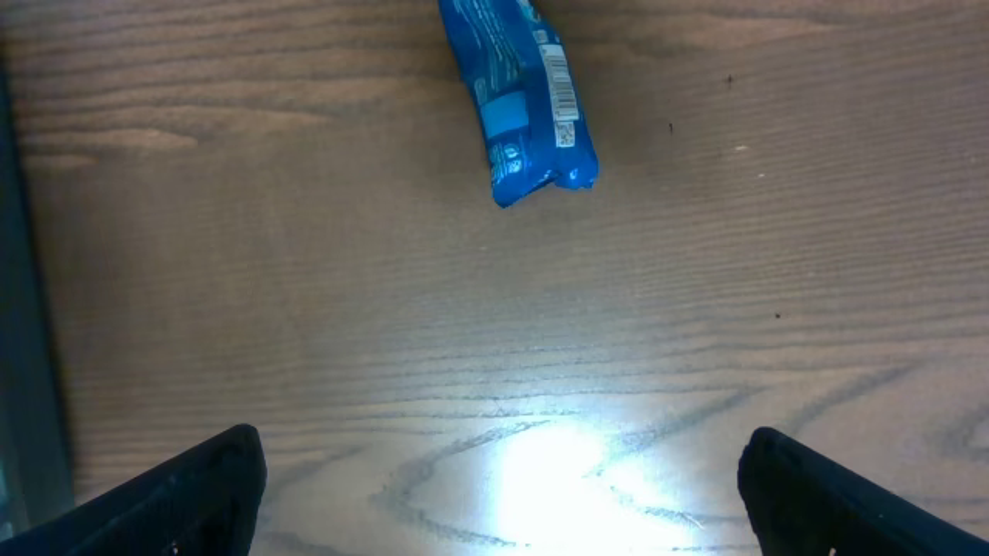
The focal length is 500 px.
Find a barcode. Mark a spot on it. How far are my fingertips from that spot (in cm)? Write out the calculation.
Where the fingertips would meet: pixel (493, 457), depth ≈ 9.5 cm
Barcode: pixel (553, 61), depth ≈ 23.2 cm
Ahead = object depth − fingertip depth = 23.2 − 9.5 = 13.7 cm
Right of the fingertips ≈ 2.7 cm
Down from the fingertips ≈ -13.5 cm
Total distance = √(ahead² + right² + down²) = √(13.7² + 2.7² + (-13.5)²) = 19.4 cm
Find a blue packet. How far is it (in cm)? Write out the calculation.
Position in the image: (506, 45)
Edges: (476, 105), (570, 78)
Apparent size = √((570 − 476)² + (105 − 78)²) = 98 px
Actual size ≈ 4.6 cm
Depth = focal length × actual size ÷ apparent size = 500 × 4.6 ÷ 98 = 23.5 cm
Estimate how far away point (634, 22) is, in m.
0.260
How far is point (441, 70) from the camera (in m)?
0.267
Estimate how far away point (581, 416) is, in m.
0.276
